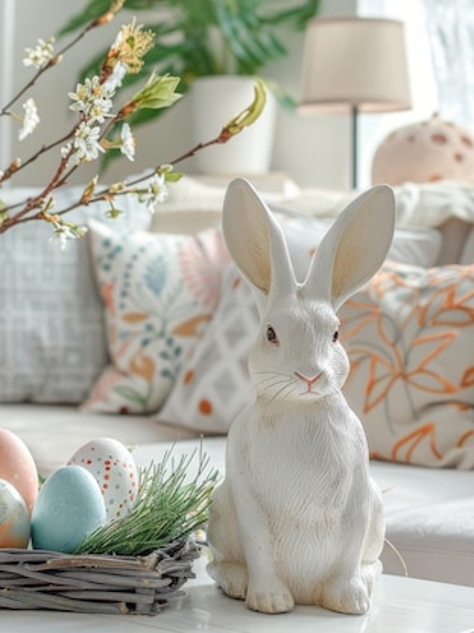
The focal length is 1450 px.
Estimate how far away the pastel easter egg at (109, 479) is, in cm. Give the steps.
Endpoints: (80, 446), (127, 513)
Actual span ~ 7.0 cm
Span in pixels = sqrt((127 - 80)**2 + (513 - 446)**2) = 82 px
Distance = focal length * actual span / span in pixels = 1450 * 7.0 / 82 = 123.8 cm
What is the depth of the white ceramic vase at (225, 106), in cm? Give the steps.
Endpoints: (231, 76), (231, 176)
Actual span ~ 25.8 cm
Span in pixels = 176 - 76 = 100 px
Distance = focal length * actual span / span in pixels = 1450 * 25.8 / 100 = 374.1 cm
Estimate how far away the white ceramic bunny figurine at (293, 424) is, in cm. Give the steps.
Endpoints: (363, 192), (350, 615)
Actual span ~ 32.9 cm
Span in pixels = sqrt((363 - 350)**2 + (615 - 192)**2) = 423 px
Distance = focal length * actual span / span in pixels = 1450 * 32.9 / 423 = 112.8 cm
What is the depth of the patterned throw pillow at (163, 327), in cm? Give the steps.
Endpoints: (151, 232), (151, 413)
Actual span ~ 34.1 cm
Span in pixels = 413 - 232 = 181 px
Distance = focal length * actual span / span in pixels = 1450 * 34.1 / 181 = 273.2 cm
